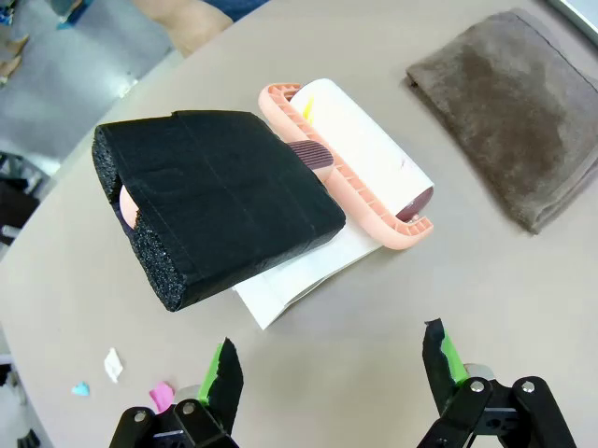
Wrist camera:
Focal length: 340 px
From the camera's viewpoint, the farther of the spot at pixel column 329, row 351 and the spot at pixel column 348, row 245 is the spot at pixel column 329, row 351.
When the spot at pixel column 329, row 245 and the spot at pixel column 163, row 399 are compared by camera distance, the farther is the spot at pixel column 163, row 399.
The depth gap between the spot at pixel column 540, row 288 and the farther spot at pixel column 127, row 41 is 882 millimeters.
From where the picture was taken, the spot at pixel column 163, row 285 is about 102 millimeters away.
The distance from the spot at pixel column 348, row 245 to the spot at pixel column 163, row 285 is 117 millimeters.
